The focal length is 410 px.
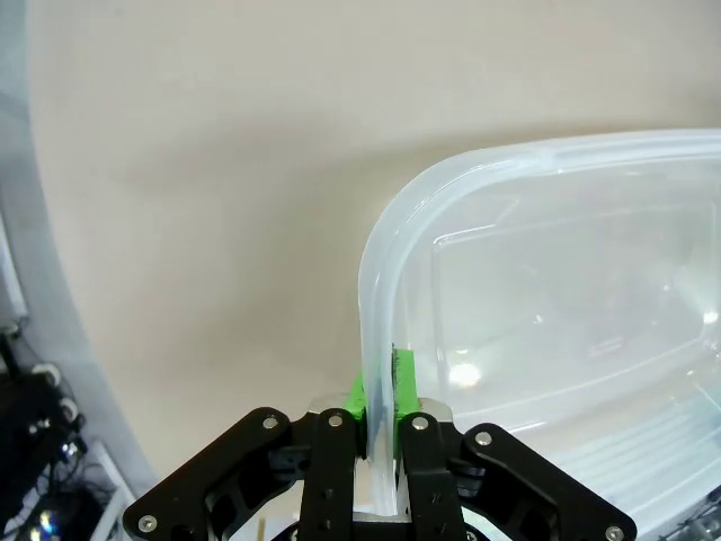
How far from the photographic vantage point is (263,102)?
202mm

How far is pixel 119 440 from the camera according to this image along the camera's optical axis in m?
1.26

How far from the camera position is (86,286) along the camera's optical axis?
8.85 inches

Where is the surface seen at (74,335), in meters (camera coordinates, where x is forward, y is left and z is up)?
(1.129, 0.960, -0.198)

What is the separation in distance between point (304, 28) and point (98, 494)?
1.86 m

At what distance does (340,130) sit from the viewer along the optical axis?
210 millimetres

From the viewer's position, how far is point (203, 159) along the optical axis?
20.9 centimetres

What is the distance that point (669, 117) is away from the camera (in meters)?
0.22

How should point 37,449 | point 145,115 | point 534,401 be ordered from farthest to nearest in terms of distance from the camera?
1. point 37,449
2. point 534,401
3. point 145,115

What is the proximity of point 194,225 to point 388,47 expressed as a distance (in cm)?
14.7

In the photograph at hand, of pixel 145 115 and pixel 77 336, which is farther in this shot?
pixel 77 336

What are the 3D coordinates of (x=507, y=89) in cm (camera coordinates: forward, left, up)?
(20.8, -8.4, 10.7)

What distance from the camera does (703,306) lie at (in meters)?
0.25

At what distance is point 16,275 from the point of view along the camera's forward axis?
3.421 feet

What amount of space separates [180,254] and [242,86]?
10.2 centimetres

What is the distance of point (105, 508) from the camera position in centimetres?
119.6

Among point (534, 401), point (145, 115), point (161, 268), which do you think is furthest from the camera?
point (534, 401)

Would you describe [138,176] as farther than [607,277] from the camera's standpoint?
No

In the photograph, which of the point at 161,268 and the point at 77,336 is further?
the point at 77,336

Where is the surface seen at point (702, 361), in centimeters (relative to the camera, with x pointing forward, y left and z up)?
(26.5, -30.2, -7.5)

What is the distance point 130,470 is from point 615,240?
171.9 cm

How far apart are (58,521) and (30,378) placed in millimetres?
724

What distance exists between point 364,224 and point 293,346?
0.09 m
